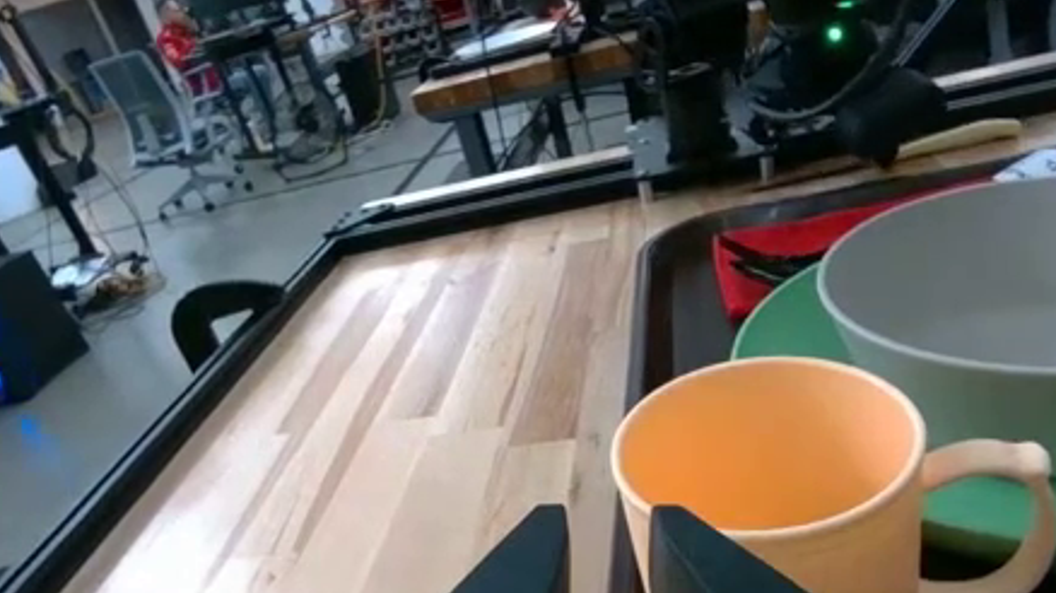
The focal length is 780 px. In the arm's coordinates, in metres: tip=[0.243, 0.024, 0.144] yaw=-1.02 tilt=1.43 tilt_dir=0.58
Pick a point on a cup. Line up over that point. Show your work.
Cup: pixel (775, 442)
Spot straight below the gripper: below the image
Gap right in the image ≈ 0.046 m
Gap up in the image ≈ 0.131 m
Image right, in the arm's axes = (cos(yaw), sin(yaw)) = (cos(-1.02), sin(-1.02)) = (0.523, -0.852)
Image up, in the arm's axes = (-sin(yaw), cos(yaw)) = (0.852, 0.523)
Move = gap right × image right + gap up × image up = 0.046 × (0.523, -0.852) + 0.131 × (0.852, 0.523) = (0.136, 0.029) m
Target = tip + move = (0.243, 0.024) + (0.136, 0.029) = (0.379, 0.053) m
Distance to move = √(0.136² + 0.029²) = 0.139 m
Lined up before moving (within 0.02 m)? 0.139 ≥ 0.02, so no
